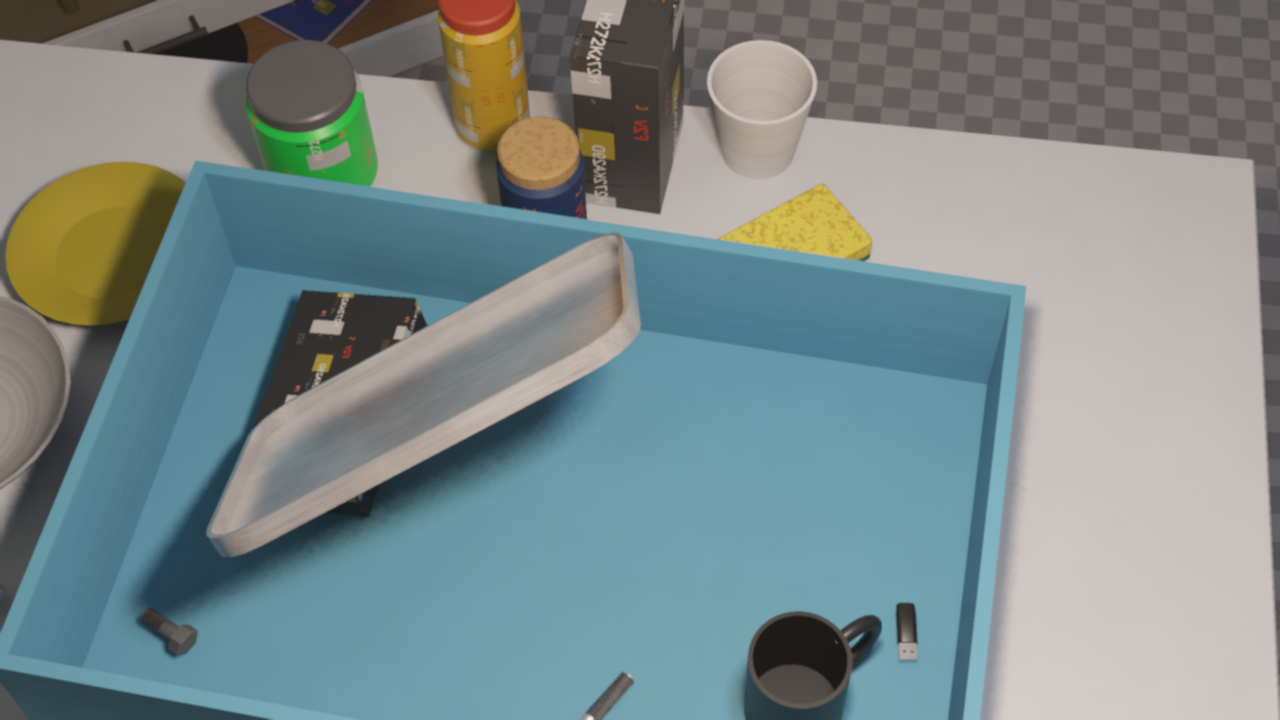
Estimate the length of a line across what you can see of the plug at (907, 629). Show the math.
Real span ≈ 4.0 cm
Edges: (907, 603), (907, 661)
Apparent span = 661 − 603 = 58 px
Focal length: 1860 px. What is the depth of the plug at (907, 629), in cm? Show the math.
Depth = focal length × real span / apparent span = 1860 × 4.0 / 58 = 128.3 cm
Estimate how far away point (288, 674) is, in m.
1.263
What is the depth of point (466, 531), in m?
1.319
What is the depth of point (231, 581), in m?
1.301
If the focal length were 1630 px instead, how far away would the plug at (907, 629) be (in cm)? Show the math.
Depth = focal length × real span / apparent span = 1630 × 4.0 / 58 = 112.4 cm
